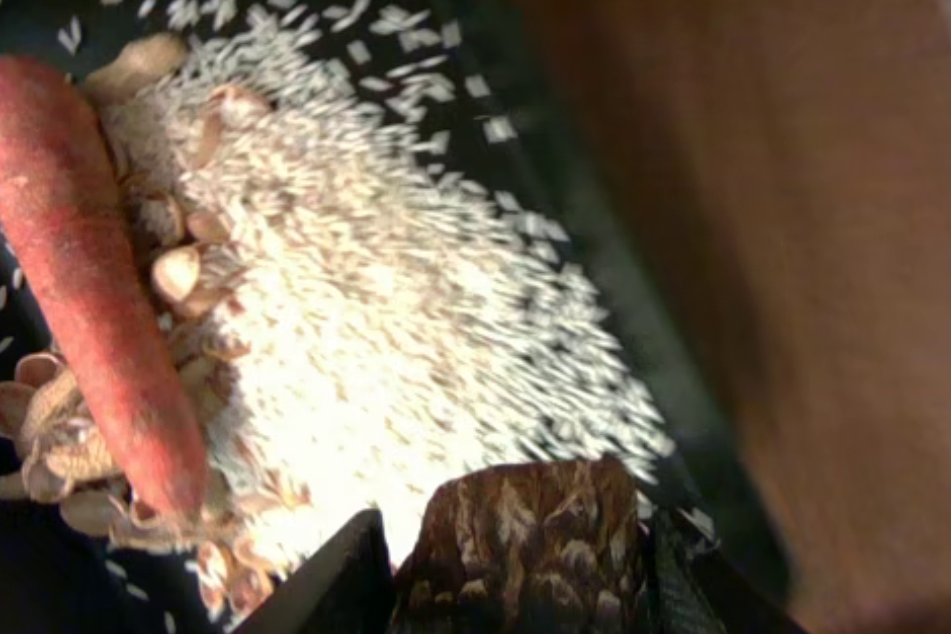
Input: What's the remaining forward stroke to the black tray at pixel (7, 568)? Use a full sentence.
Output: The fingertips would come level with the black tray after a forward move of 0.054 metres.
Input: How far is the black tray displaced sideways from the gripper fingers? Use a full sentence.
Output: To be in line with the black tray, the fingertips should slide 0.137 metres to the left.
Input: Which way in the onboard image, up or down, gets the tool pointing at the black tray? Use a full sentence.
Output: For the fingers to point right at the black tray, the wrist-cam view says move down.
